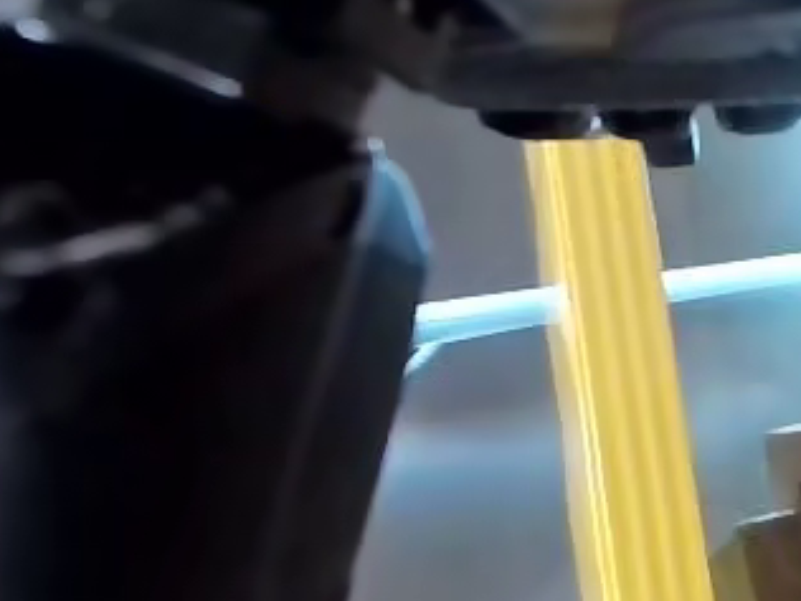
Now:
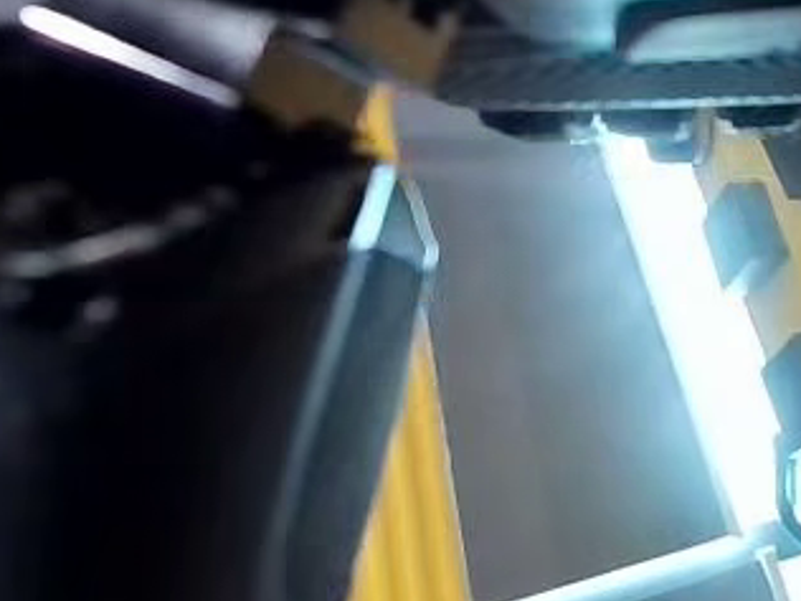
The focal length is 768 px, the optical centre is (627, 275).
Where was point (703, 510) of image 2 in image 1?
out of view
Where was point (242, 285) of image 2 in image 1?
on the gripper
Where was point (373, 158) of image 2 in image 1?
on the gripper
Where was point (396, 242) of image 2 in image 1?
on the gripper
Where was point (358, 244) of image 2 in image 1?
on the gripper
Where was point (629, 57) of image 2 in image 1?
on the gripper
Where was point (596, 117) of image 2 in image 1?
on the gripper
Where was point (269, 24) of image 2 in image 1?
on the gripper
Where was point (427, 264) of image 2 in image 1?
on the gripper
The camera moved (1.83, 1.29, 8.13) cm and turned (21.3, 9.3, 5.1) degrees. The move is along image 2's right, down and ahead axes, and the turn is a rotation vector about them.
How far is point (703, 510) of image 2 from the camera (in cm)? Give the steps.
Same point in image 1: out of view, so can't triangulate
Depth by eye ≈ 92.3 cm
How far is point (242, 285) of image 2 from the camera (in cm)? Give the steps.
Same point in image 1: it moves with the camera, so can't triangulate
Depth by eye ≈ 5.0 cm
